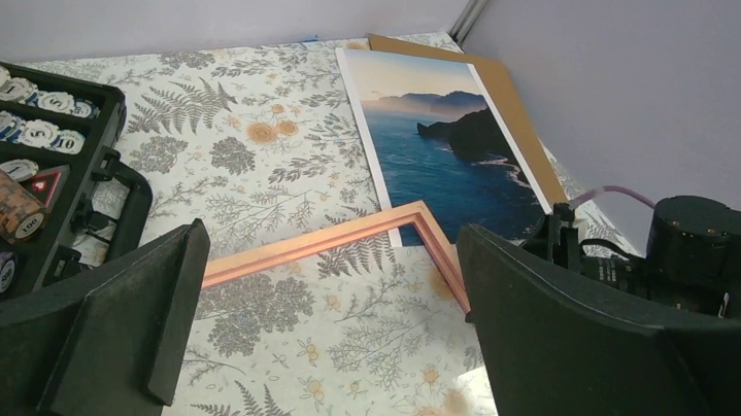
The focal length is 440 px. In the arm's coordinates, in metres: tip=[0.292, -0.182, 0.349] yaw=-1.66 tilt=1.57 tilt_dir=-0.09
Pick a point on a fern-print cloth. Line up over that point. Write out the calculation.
Fern-print cloth: at (331, 336)
Spot straight below the gripper: below the picture
Error right in the picture: about 0.101 m
Error up in the picture: about 0.089 m
Picture right, in the arm's axes = (cos(yaw), sin(yaw)) = (cos(-1.66), sin(-1.66)) = (-0.089, -0.996)
Picture up, in the arm's axes = (-sin(yaw), cos(yaw)) = (0.996, -0.089)
Move = error right * picture right + error up * picture up = 0.101 * (-0.089, -0.996) + 0.089 * (0.996, -0.089) = (0.080, -0.109) m
Goal = tip + move = (0.292, -0.182) + (0.080, -0.109) = (0.372, -0.291) m
Length of the move = sqrt(0.080^2 + (-0.109)^2) = 0.135 m
Already lined up (within 0.02 m)? 0.135 >= 0.02, so no
